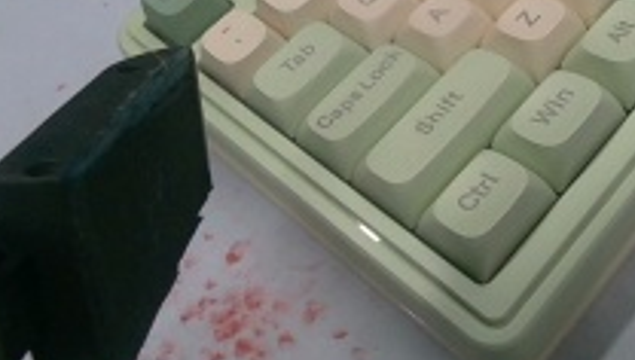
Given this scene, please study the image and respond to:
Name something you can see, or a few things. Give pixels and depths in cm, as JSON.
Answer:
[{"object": "ctrl key", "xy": [474, 193], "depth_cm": 12.3}]

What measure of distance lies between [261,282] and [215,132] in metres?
0.04

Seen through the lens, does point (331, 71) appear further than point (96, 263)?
Yes

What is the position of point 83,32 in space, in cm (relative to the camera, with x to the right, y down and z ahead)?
(-8.4, -5.5, 25.2)

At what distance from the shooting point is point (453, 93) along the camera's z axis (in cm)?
13.5

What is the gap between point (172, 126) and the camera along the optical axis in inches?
3.86

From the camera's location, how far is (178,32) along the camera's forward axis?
176 millimetres

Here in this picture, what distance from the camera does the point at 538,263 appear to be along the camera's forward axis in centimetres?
11.8

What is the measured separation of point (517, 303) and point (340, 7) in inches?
3.23

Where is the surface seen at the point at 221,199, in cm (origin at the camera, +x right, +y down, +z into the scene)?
(-2.5, 0.5, 18.4)

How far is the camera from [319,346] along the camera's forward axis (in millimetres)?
151

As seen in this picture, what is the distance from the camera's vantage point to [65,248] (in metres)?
0.08

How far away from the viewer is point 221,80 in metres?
0.17

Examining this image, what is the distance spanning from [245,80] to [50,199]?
91mm

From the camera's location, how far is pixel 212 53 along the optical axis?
163 mm

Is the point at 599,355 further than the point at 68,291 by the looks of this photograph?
Yes

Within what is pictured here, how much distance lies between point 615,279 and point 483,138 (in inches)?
1.57

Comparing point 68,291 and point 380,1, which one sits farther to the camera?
point 380,1
